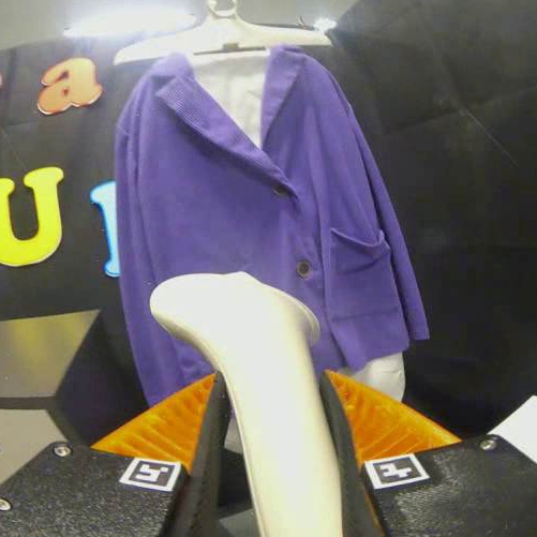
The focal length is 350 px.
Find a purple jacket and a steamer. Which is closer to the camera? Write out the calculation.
Purple jacket: pixel (240, 222), depth ≈ 46.0 cm
Steamer: pixel (262, 404), depth ≈ 11.2 cm
Compare the depths: 11.2 < 46.0
Closer to the camera: steamer
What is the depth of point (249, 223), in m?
0.461
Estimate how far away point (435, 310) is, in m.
0.920
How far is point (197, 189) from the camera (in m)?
0.454
